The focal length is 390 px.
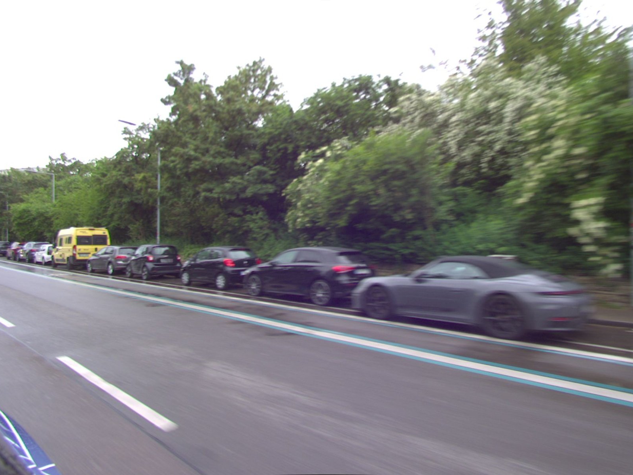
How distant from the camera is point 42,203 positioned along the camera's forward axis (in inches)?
1618

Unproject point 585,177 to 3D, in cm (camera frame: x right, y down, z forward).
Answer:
(667, -144, 959)

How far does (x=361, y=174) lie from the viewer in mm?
12345

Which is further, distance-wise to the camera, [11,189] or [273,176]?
[11,189]

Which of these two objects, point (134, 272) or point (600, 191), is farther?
point (134, 272)

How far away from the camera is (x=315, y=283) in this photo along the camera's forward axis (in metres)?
9.94

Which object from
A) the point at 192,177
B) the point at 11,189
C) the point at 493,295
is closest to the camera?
the point at 493,295

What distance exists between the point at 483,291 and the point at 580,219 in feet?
16.1

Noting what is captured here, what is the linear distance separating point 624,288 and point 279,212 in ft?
61.2

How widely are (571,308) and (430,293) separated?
2230 mm

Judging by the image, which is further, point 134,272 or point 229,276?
point 134,272

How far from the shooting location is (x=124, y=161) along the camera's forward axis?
92.8 feet

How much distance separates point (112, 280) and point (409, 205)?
1228 centimetres

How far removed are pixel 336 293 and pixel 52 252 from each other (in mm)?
24709

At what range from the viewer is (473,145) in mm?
14095

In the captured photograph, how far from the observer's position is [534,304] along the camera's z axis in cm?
594

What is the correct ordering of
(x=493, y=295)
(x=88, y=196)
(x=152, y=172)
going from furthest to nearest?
1. (x=88, y=196)
2. (x=152, y=172)
3. (x=493, y=295)

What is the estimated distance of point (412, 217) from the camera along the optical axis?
13.4 meters

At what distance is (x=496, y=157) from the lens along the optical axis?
571 inches

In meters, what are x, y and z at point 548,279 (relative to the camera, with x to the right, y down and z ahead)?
(3.64, 0.64, 6.08)

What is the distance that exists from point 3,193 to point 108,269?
50.6 metres

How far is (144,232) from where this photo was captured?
1171 inches

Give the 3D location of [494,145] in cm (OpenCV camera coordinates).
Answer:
(650, -324, 1417)
